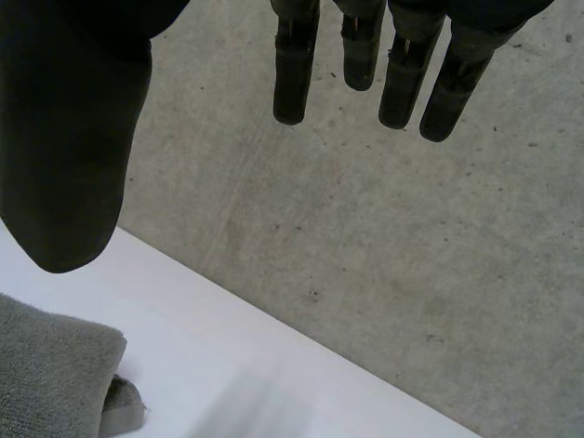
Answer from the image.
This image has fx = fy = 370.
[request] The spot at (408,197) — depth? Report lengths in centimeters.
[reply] approximately 59.1cm
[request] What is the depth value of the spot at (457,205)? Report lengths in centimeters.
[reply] approximately 57.4cm
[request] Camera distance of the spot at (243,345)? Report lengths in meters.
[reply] approximately 0.557m
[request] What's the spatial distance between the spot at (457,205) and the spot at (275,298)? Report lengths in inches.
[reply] approximately 13.6in
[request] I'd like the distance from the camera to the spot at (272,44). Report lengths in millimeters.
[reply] approximately 621mm
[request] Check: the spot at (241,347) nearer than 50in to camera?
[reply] yes
